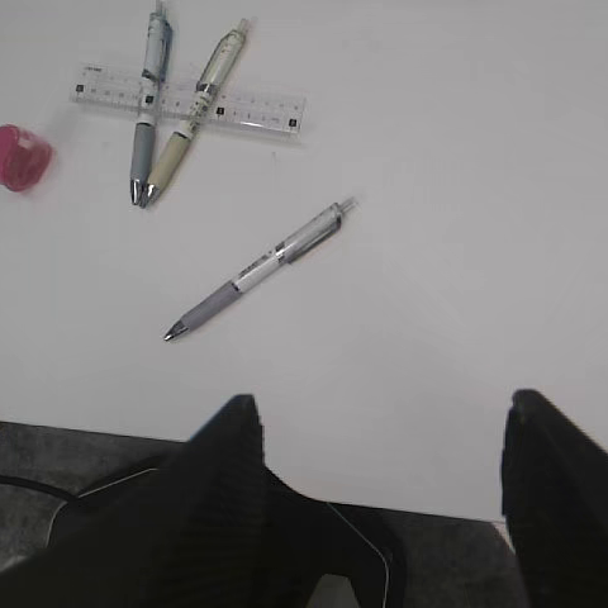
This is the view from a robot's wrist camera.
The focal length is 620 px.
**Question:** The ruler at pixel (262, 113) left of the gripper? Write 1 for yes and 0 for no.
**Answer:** 1

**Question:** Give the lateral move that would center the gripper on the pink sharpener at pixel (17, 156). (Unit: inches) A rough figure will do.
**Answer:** That's 9 in to the left.

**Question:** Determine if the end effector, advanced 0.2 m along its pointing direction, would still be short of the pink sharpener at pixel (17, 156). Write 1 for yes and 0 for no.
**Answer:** 1

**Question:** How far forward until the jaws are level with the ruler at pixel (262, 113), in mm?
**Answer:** That'd be 328 mm.

